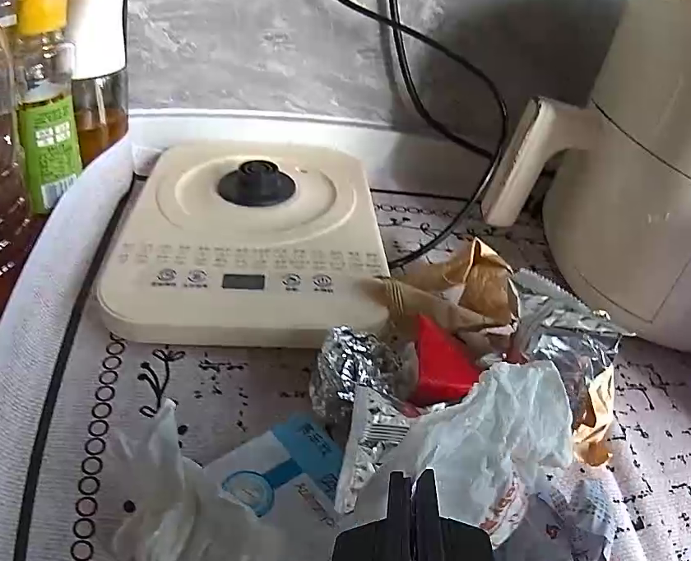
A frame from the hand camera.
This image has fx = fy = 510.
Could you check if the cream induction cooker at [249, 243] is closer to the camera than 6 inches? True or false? false
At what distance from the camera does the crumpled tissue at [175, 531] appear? 16.1 centimetres
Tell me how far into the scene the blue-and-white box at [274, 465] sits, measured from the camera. 19.8 centimetres
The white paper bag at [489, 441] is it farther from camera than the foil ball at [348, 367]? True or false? false
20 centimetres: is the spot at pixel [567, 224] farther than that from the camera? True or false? true
